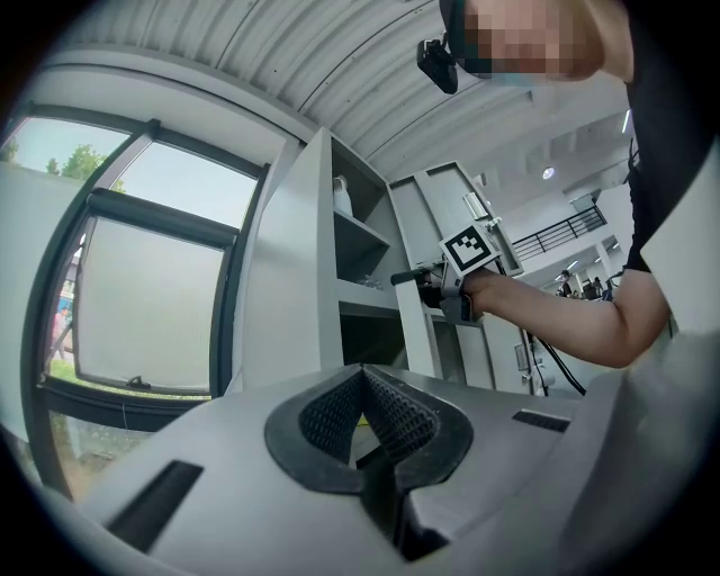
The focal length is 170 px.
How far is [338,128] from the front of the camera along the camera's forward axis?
1096 mm

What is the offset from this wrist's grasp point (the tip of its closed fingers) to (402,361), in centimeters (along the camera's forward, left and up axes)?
(29.0, -9.8, -13.7)

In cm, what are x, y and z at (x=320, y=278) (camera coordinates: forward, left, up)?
(18.8, 4.5, 0.9)

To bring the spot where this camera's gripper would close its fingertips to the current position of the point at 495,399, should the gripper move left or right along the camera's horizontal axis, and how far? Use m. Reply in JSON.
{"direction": "right", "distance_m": 0.050}

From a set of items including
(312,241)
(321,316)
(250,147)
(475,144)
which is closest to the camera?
(321,316)

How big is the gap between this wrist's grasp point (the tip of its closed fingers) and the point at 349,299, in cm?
11.0

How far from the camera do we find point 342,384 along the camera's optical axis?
8.4cm

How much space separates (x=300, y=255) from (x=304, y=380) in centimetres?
17.9

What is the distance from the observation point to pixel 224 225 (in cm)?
73.0

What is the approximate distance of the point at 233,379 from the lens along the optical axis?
37.4 centimetres

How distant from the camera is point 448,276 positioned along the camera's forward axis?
246 mm

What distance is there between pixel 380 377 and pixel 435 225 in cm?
44.2

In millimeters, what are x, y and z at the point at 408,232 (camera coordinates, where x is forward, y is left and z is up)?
(462, -140, 154)

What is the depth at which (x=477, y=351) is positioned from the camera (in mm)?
522

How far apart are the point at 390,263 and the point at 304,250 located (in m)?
0.309

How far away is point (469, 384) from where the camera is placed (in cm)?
50.5

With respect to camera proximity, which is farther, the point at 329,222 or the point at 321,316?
the point at 329,222

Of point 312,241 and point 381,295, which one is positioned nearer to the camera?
point 312,241

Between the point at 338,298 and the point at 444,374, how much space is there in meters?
0.597

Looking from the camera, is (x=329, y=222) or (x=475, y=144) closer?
(x=329, y=222)

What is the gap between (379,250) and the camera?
1.716 ft

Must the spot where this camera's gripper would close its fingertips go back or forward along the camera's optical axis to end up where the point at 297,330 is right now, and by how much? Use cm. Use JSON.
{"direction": "forward", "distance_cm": 8.3}

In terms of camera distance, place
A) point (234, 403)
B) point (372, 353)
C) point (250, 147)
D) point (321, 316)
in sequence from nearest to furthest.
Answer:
point (234, 403), point (321, 316), point (372, 353), point (250, 147)

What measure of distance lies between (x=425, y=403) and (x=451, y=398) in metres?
0.012

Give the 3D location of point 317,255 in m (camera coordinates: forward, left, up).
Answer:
(0.197, 0.050, 0.036)

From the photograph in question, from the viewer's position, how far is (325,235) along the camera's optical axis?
0.219 metres

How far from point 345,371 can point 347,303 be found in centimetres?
11.7
